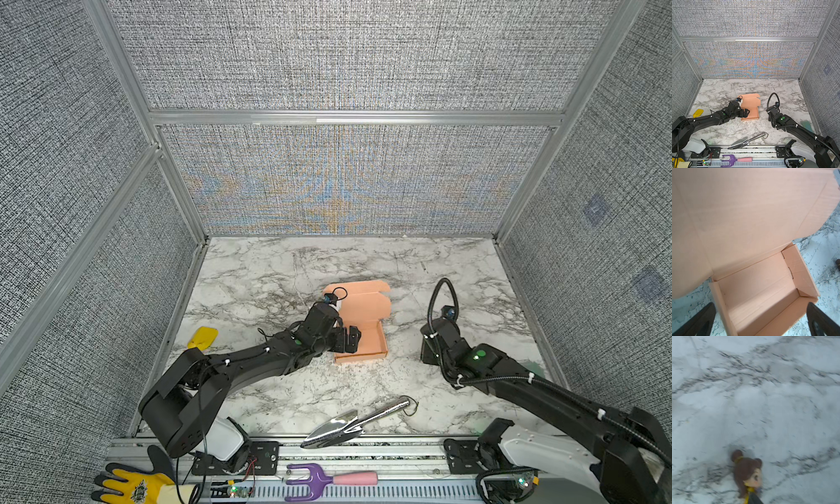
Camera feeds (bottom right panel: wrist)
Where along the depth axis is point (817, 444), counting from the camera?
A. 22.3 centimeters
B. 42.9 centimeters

A. 22.3 centimeters

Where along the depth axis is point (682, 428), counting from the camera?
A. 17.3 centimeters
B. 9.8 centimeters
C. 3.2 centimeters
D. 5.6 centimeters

A. 17.3 centimeters

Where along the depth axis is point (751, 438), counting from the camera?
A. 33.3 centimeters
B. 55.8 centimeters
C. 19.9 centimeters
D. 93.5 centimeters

C. 19.9 centimeters

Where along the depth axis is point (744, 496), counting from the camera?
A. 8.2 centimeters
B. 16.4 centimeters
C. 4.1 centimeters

B. 16.4 centimeters

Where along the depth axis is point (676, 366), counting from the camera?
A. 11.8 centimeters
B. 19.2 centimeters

B. 19.2 centimeters

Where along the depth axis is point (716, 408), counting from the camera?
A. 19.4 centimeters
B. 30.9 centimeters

A. 19.4 centimeters

